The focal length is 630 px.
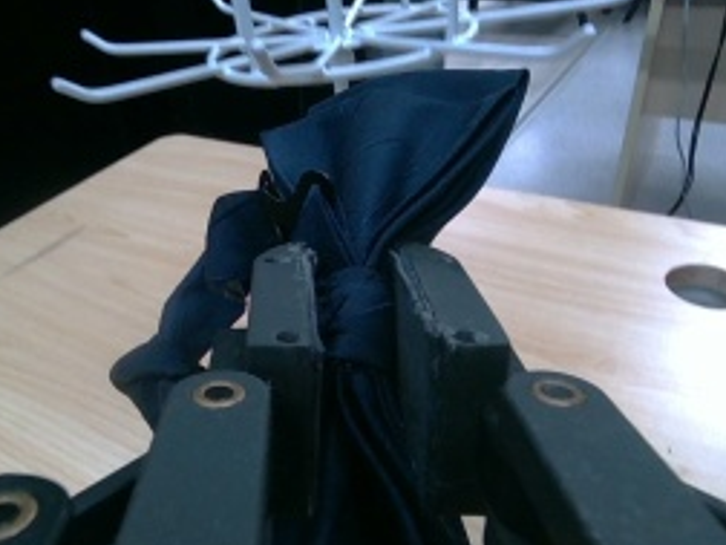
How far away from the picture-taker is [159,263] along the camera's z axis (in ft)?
1.584

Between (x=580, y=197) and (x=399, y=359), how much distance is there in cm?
181.9

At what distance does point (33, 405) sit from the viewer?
1.188 ft

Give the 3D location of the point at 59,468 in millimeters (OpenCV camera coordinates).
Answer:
(-164, 106, 323)

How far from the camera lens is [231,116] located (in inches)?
57.46

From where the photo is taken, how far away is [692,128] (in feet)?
4.646

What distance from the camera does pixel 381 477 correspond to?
0.089 meters

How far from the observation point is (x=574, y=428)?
0.068 metres

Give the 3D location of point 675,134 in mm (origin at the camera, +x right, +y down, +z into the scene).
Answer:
(700, -313, 1479)

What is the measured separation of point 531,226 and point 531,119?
1.901 m

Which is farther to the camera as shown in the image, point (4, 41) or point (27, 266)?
point (4, 41)

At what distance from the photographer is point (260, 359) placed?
7.7 cm

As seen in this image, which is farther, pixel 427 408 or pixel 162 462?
pixel 427 408

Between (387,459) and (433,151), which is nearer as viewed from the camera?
(387,459)

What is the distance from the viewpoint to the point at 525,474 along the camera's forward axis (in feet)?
0.220

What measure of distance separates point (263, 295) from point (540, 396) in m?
0.039

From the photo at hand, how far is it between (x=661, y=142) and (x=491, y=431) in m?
1.643
